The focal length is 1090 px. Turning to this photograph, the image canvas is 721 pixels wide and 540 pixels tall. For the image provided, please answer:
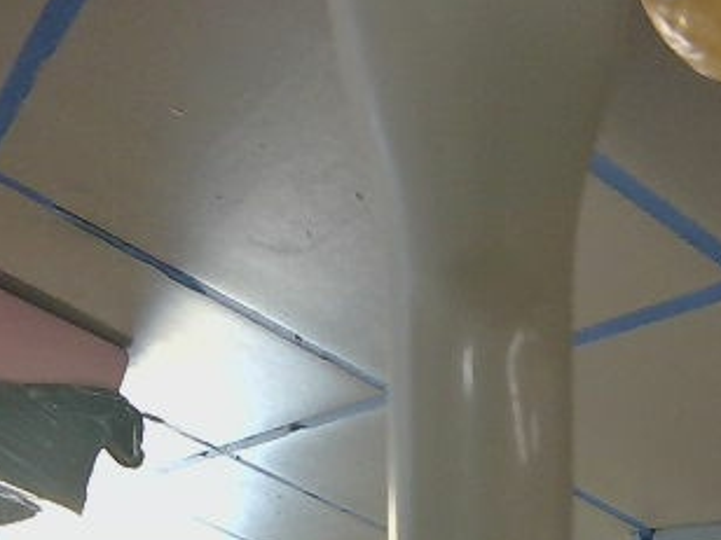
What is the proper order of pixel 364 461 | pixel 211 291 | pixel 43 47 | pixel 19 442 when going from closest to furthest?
pixel 43 47 < pixel 211 291 < pixel 19 442 < pixel 364 461

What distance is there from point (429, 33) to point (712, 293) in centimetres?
29.6

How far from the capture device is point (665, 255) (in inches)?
15.09

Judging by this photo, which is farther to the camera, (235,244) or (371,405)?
(371,405)

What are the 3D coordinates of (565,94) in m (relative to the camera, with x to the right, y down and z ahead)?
(0.024, -0.020, 0.129)

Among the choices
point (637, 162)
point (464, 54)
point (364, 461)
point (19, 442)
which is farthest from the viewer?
point (364, 461)

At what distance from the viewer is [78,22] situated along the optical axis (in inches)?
14.84

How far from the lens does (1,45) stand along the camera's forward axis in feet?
1.326

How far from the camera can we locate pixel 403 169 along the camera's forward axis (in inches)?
5.14

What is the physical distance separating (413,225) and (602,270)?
0.286 metres

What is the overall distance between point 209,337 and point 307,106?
9.56 inches

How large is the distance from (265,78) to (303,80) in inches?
0.57

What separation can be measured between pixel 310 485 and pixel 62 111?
1.408ft

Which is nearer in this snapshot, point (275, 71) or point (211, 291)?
point (275, 71)

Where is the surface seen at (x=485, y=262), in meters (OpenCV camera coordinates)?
(0.015, -0.001, 0.129)

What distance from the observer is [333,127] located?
0.381m

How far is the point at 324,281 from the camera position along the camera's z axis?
0.486 metres

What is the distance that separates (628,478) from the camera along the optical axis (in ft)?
1.890

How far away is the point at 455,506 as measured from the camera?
12.8cm

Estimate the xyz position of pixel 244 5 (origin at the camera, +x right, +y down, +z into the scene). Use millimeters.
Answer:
(-35, -80, 341)

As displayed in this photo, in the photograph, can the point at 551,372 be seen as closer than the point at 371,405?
Yes

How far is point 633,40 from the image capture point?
0.985 ft

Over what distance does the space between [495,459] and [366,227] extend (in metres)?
0.308
